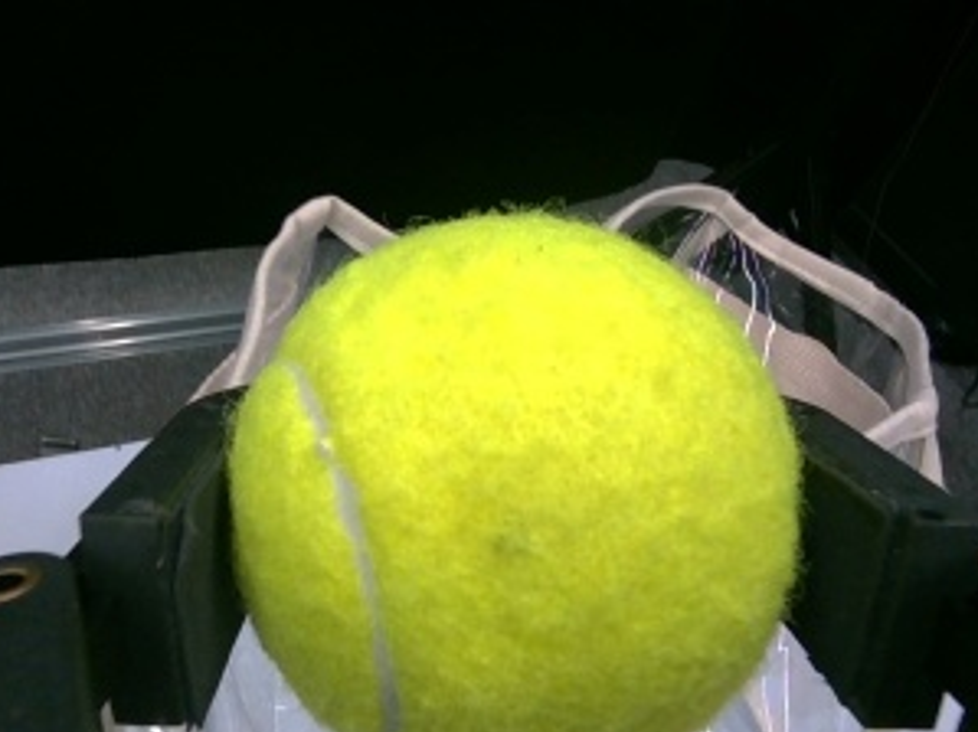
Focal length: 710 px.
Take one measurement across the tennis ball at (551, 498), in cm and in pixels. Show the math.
Actual size ~ 5.8 cm
Edge pixels: (233, 498), (796, 498)
Size in the image = 796 - 233 = 563 px
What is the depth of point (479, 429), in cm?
6.1
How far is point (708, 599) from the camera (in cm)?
6.5
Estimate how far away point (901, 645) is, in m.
0.07
